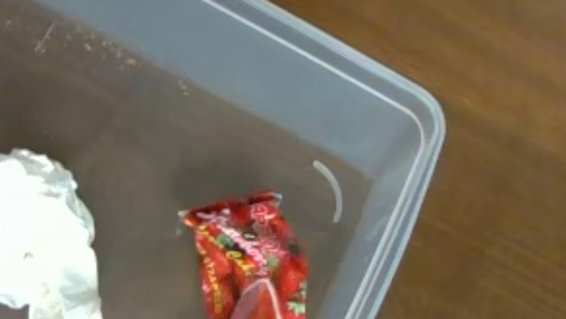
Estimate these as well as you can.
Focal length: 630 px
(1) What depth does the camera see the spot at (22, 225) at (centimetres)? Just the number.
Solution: 30.1
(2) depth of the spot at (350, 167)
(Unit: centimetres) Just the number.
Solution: 37.5
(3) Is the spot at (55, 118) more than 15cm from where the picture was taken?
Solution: Yes.
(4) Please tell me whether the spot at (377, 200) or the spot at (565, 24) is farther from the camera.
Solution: spot at (565, 24)
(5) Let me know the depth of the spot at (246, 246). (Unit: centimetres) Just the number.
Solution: 32.5
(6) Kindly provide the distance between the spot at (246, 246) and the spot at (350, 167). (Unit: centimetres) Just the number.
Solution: 8.7
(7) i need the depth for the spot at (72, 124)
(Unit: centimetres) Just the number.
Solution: 37.0
